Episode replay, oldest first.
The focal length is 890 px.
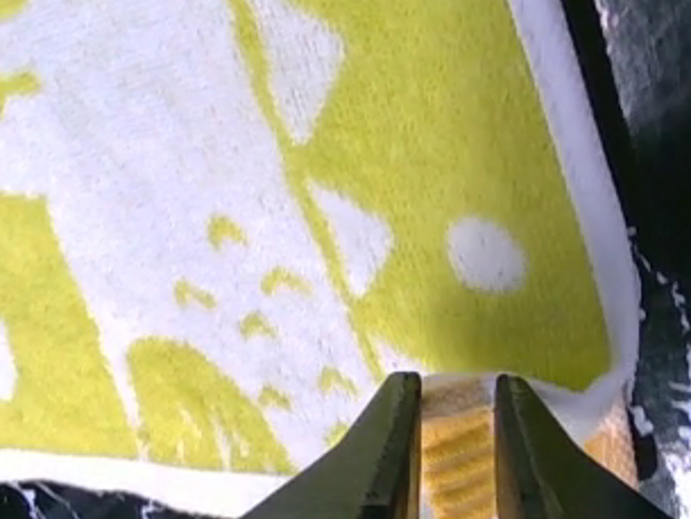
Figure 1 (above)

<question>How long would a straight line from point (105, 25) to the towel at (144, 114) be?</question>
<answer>17 millimetres</answer>
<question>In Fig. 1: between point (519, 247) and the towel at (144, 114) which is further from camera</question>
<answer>the towel at (144, 114)</answer>
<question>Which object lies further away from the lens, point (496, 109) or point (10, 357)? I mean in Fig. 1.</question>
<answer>point (10, 357)</answer>
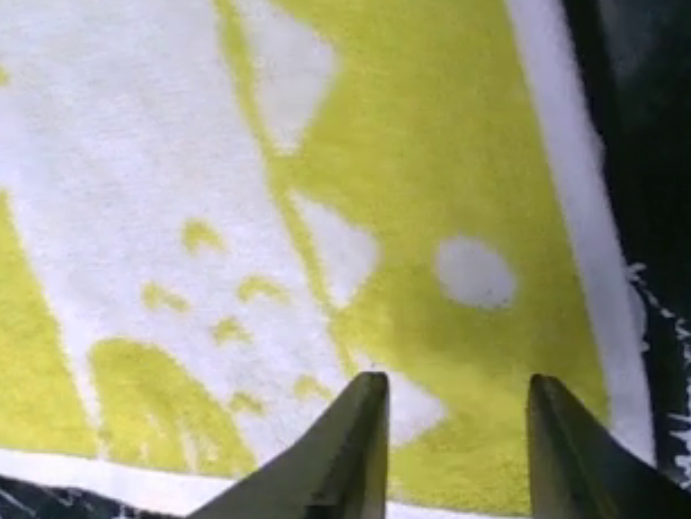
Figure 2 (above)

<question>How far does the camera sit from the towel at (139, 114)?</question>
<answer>167 millimetres</answer>
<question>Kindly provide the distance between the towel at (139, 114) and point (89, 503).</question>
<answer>146 millimetres</answer>
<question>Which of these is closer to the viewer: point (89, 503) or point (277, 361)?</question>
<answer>point (277, 361)</answer>
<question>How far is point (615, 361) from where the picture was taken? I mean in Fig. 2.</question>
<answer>147 millimetres</answer>
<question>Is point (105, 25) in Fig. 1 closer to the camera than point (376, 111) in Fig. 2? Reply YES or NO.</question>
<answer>NO</answer>
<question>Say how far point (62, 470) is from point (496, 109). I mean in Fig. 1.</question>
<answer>183 millimetres</answer>
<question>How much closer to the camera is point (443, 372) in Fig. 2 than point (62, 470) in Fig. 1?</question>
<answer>100 millimetres</answer>
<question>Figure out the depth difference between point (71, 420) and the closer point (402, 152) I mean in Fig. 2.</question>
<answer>85 millimetres</answer>
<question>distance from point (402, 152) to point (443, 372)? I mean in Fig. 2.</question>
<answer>44 millimetres</answer>
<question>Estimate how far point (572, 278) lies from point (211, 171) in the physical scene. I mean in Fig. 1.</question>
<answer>73 millimetres</answer>
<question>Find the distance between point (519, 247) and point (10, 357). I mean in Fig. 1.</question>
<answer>153 millimetres</answer>
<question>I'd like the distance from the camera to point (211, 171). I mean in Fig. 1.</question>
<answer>175 millimetres</answer>
